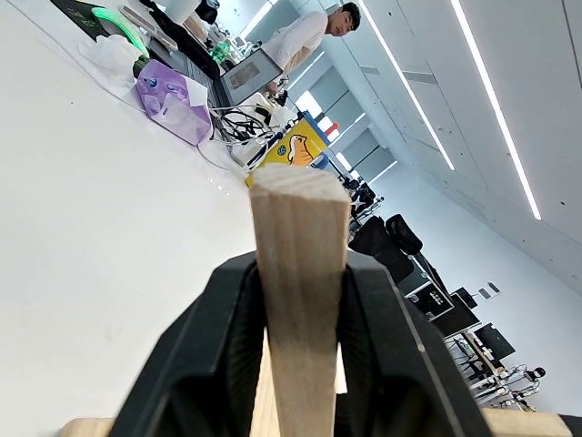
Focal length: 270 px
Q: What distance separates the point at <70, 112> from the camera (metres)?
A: 0.313 m.
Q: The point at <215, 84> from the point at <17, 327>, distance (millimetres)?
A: 1121 mm.
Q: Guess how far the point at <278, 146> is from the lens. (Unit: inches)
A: 24.3 in.
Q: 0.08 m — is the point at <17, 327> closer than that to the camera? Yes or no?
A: No.
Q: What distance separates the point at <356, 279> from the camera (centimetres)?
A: 6.9 cm.
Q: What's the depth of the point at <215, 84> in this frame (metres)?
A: 1.059 m.
